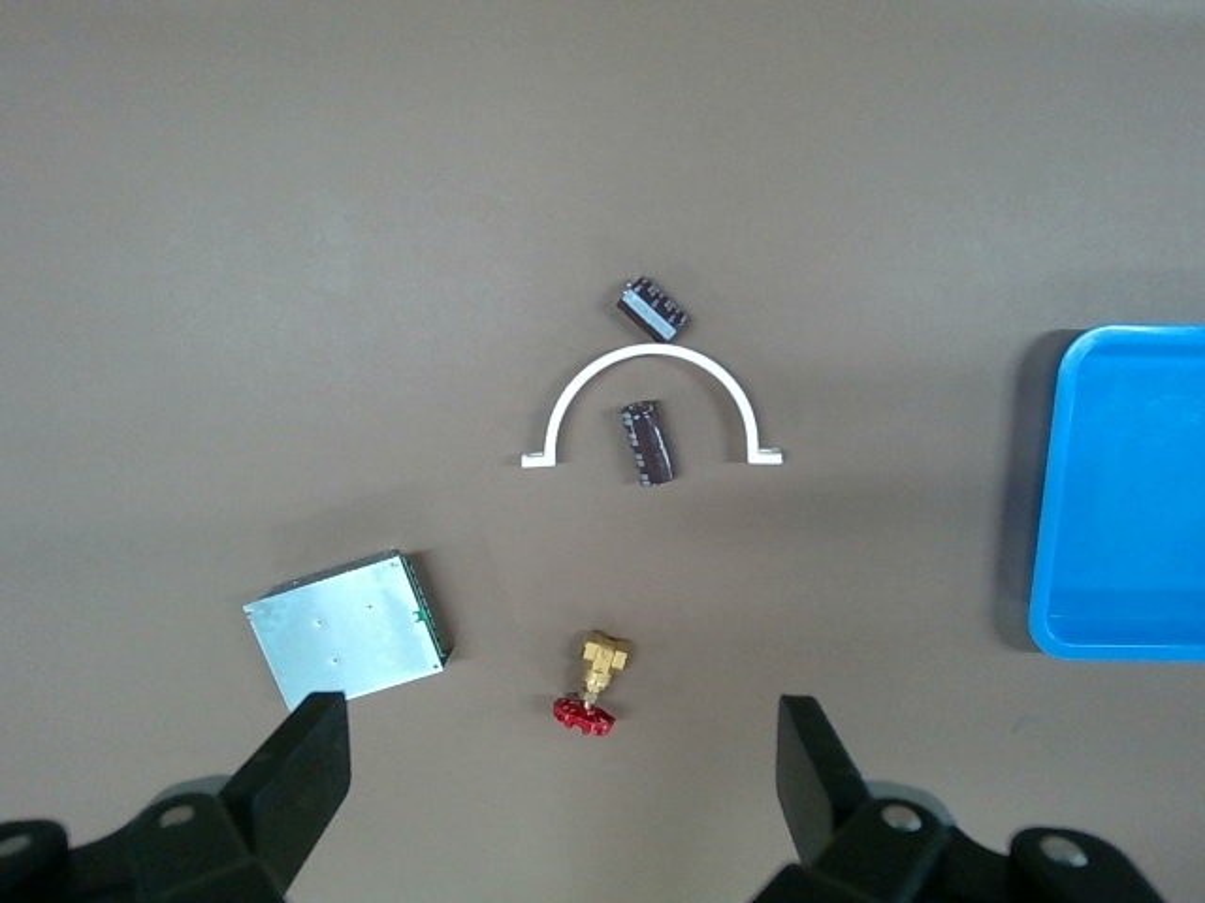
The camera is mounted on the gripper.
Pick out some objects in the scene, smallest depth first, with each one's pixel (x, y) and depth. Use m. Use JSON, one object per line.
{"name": "black capacitor", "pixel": [652, 309], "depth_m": 0.531}
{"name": "white plastic arch", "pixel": [548, 456], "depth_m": 0.554}
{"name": "black capacitor", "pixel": [646, 437], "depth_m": 0.557}
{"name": "silver metal box", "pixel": [364, 627], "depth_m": 0.566}
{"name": "blue plastic tray", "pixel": [1121, 554], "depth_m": 0.593}

